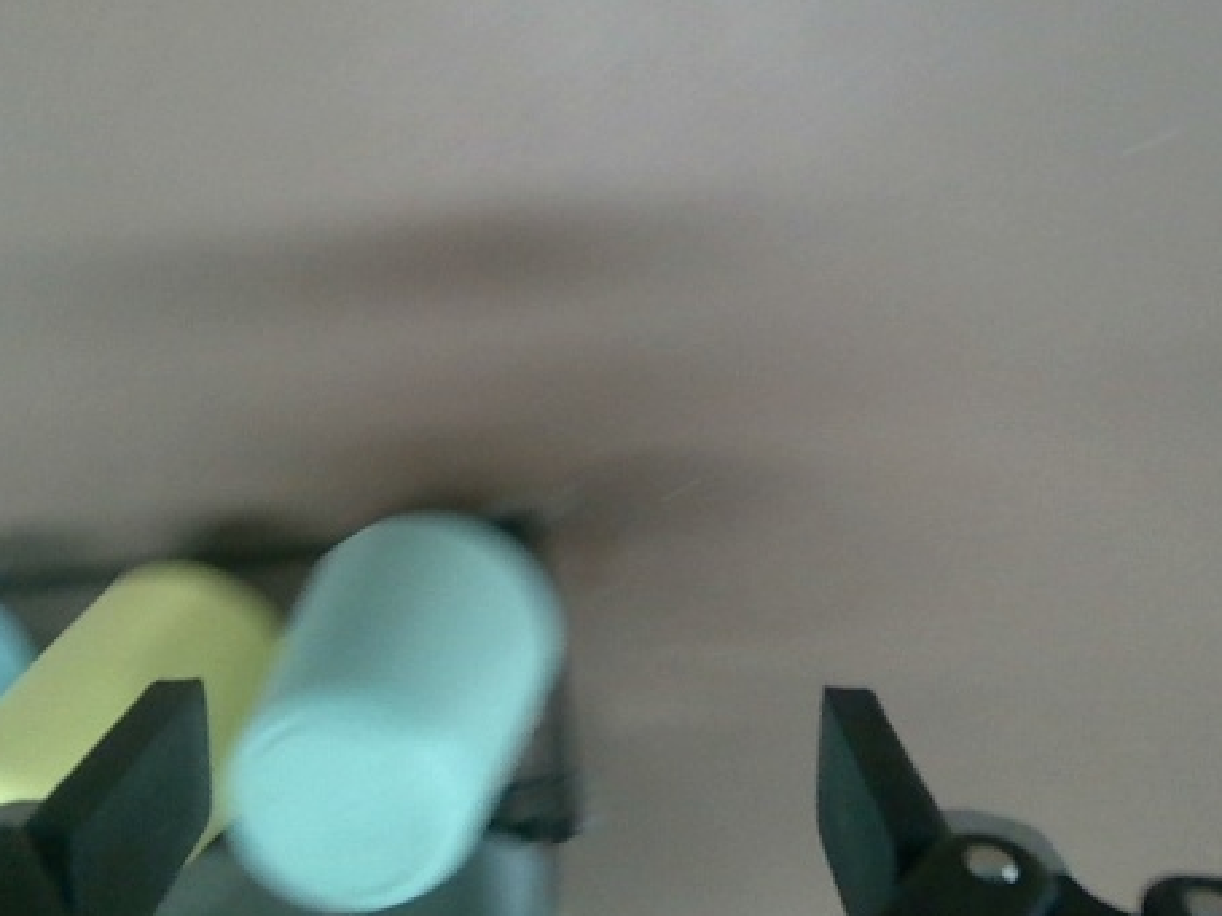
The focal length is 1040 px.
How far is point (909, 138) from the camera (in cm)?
36.2
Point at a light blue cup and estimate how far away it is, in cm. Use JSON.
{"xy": [385, 737], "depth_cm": 23.1}
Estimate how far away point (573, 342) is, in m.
0.374
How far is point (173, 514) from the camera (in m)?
0.383
